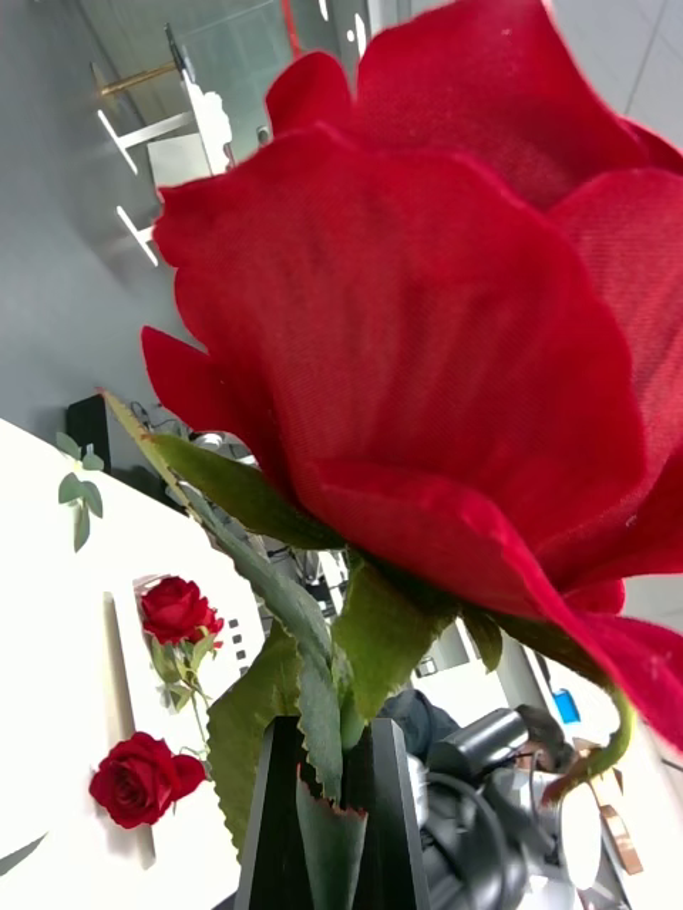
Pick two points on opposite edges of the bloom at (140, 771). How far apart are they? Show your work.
Real size ≈ 7.9 cm
Opposite edges: (116, 745), (170, 805)
Apparent size = √((170 − 116)² + (805 − 745)²) = 81 px
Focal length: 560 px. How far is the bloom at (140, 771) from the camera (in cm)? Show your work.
Depth = focal length × real size / apparent size = 560 × 7.9 / 81 = 54.6 cm
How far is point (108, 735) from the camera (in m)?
0.597
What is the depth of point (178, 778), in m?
0.558
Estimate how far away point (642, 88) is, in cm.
367.5
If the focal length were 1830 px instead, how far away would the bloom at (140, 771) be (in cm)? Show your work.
Depth = focal length × real size / apparent size = 1830 × 7.9 / 81 = 178.5 cm
